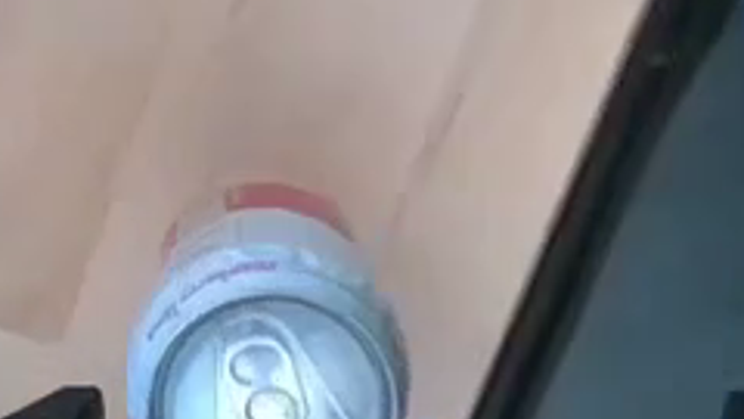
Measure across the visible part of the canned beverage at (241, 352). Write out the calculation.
True size ≈ 6.0 cm
Opposite edges: (131, 352), (404, 352)
Apparent size = 404 - 131 = 273 px
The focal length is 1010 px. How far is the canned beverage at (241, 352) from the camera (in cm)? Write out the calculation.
Depth = focal length * true size / apparent size = 1010 * 6.0 / 273 = 22.2 cm
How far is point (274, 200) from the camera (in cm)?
31.6
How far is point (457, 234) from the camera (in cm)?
33.9
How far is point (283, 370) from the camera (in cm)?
21.5
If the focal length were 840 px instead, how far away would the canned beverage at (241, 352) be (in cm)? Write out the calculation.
Depth = focal length * true size / apparent size = 840 * 6.0 / 273 = 18.5 cm
